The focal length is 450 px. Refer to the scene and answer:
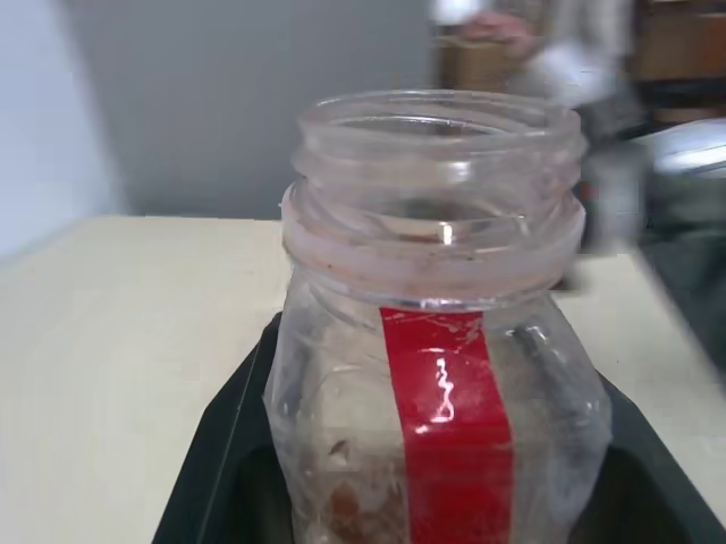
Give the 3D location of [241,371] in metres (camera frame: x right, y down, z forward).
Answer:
(-0.020, 0.016, 0.072)

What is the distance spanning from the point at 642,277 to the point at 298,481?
489mm

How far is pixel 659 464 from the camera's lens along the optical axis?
63 millimetres

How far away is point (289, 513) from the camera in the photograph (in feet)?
0.211

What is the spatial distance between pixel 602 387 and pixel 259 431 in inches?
2.16

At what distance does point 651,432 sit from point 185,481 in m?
0.069

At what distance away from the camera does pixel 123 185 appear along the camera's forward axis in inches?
30.86

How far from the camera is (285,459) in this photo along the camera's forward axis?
0.202ft

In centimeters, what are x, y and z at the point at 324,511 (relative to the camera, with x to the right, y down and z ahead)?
(-0.5, 3.3, 6.2)

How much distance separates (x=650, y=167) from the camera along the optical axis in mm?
231

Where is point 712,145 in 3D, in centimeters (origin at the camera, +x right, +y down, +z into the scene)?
(19.1, -7.0, 23.9)

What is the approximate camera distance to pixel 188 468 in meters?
0.061

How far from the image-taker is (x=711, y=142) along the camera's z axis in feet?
0.787

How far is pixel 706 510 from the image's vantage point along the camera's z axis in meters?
0.059

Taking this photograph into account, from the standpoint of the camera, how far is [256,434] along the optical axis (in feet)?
0.204
